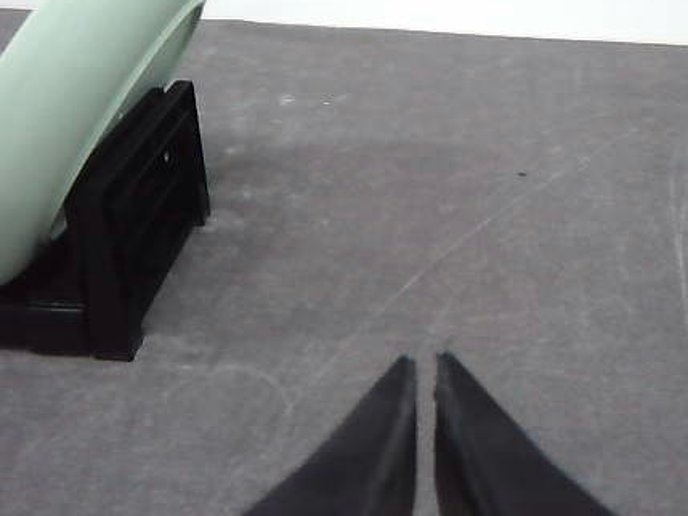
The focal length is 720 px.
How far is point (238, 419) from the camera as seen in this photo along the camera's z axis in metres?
0.285

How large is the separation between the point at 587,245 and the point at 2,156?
10.79 inches

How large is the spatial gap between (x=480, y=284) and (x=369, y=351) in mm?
72

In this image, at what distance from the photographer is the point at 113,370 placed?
30.8cm

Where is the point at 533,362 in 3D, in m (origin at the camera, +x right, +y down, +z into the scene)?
(0.080, 0.045, 0.305)

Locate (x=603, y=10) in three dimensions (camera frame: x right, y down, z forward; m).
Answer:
(0.244, -0.233, 0.649)

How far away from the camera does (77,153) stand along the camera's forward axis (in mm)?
250

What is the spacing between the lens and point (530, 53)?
2.055 feet

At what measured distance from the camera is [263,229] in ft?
1.289

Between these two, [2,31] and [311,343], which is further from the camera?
[2,31]

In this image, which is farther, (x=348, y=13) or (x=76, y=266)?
(x=348, y=13)

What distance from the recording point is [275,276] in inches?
14.11

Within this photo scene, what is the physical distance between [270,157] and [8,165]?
0.237 m

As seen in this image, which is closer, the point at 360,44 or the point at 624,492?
the point at 624,492

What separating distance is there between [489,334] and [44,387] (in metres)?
0.182

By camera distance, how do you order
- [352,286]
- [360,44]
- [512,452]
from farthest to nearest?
[360,44]
[352,286]
[512,452]

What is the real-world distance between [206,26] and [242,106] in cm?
18.8

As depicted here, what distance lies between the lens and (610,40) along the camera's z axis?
2.172 ft

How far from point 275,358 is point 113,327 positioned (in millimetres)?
65

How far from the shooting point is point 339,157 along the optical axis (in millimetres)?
462

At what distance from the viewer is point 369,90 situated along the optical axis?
555mm

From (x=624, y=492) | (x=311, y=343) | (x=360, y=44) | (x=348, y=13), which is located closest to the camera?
(x=624, y=492)

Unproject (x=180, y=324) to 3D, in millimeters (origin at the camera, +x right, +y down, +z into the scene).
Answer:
(-71, 29, 332)
